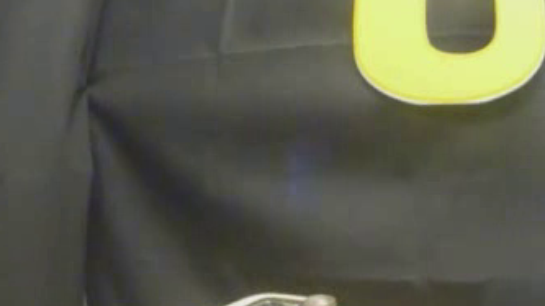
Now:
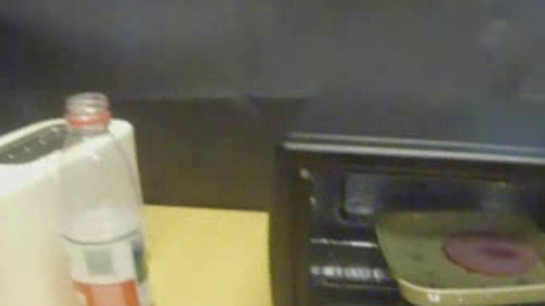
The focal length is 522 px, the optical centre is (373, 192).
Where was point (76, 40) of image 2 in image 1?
[277, 220]
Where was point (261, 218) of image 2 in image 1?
out of view
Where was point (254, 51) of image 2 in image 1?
[434, 235]
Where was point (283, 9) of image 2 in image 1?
[458, 199]
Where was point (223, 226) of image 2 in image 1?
out of view
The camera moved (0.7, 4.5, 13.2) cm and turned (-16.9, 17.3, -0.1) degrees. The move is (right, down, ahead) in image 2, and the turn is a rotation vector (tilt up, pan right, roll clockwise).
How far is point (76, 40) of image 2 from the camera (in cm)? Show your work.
Same point in image 1: (277, 220)
Lens distortion: too large to triangulate
Estimated depth ≈ 60.4 cm
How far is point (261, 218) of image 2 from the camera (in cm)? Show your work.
Same point in image 1: out of view, so can't triangulate
Estimated depth ≈ 70.5 cm
